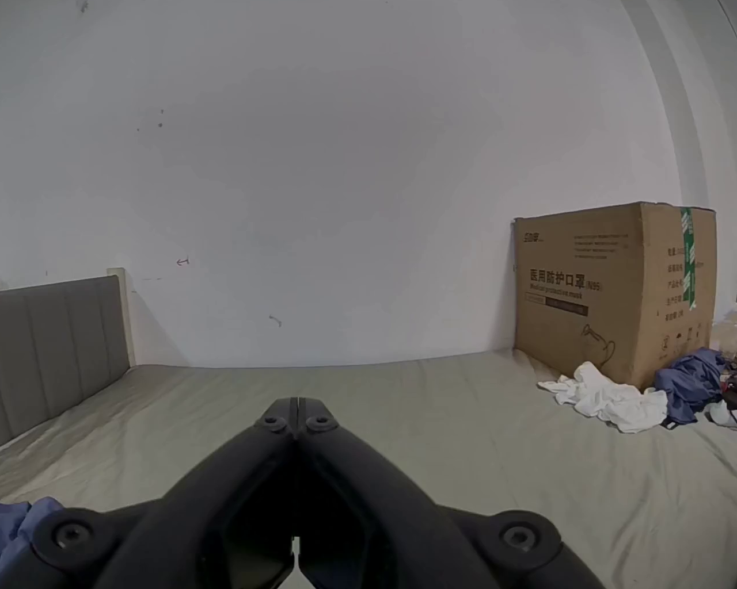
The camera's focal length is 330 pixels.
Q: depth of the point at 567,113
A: ~46.2 inches
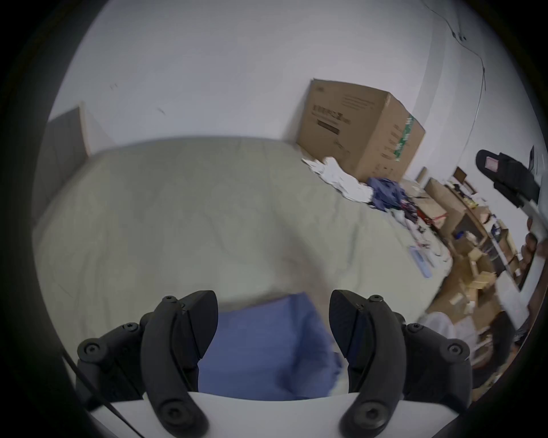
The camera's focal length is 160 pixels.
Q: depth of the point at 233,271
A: ~11.7 inches
